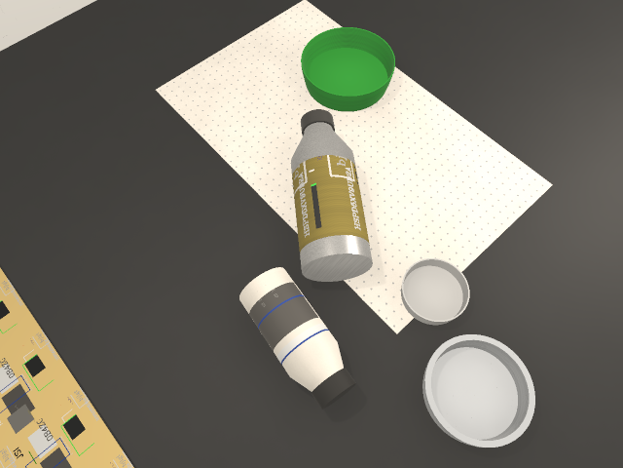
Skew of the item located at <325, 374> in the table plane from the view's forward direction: 34°
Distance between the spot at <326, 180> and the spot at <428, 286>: 120 mm
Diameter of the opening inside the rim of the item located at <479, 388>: 68 mm
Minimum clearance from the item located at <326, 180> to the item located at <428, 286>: 28 mm
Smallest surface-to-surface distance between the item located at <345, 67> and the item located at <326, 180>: 31 mm
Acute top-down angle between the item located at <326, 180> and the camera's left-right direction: 84°
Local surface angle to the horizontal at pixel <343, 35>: 82°
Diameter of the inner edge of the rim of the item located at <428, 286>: 51 mm
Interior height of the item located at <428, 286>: 11 mm
